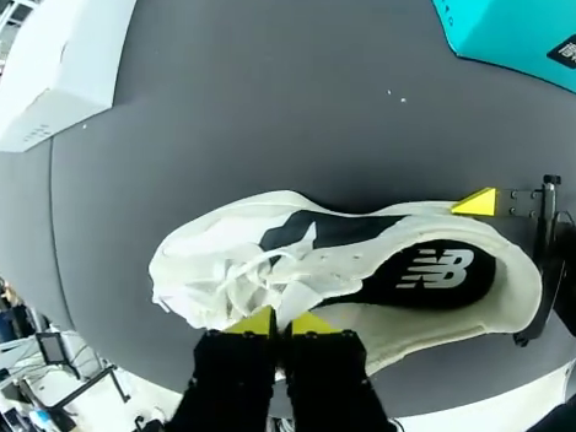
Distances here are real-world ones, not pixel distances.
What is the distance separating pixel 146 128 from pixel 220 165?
0.108 metres

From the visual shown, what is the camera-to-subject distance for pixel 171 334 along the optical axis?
266mm

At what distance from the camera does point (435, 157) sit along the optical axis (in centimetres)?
19.5

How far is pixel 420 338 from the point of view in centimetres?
13.3

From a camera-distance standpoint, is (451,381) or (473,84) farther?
(451,381)

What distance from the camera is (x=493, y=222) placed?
7.35 inches

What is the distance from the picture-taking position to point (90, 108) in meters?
0.240

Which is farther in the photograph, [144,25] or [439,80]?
[144,25]

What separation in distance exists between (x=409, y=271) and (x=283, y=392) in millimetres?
199

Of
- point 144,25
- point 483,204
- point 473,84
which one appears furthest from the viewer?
point 144,25

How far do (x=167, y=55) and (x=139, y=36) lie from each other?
8.1 cm

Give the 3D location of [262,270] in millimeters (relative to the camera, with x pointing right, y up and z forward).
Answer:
(-15, -31, 146)

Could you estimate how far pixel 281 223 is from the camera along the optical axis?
0.552 ft

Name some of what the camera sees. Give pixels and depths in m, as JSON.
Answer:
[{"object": "tongue", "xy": [253, 282], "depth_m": 0.147}]

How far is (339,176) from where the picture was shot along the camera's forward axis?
8.38 inches

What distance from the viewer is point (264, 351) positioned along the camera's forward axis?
0.267 feet

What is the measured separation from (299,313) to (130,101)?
0.989ft

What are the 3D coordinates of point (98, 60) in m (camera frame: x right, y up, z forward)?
(-0.231, 0.193, 0.211)
